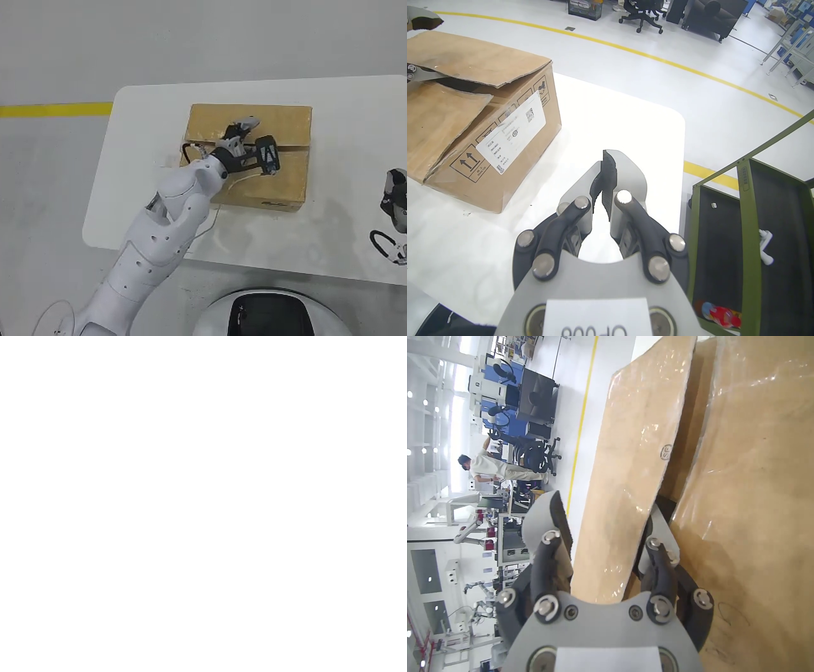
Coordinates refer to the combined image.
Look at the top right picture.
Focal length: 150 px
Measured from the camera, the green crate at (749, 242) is 0.465 meters away.
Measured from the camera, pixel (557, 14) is 2.083 meters away.
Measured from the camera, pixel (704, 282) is 0.652 meters away.
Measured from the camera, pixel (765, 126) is 1.494 meters away.
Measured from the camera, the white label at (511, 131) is 0.228 meters away.
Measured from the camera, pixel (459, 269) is 0.231 meters away.
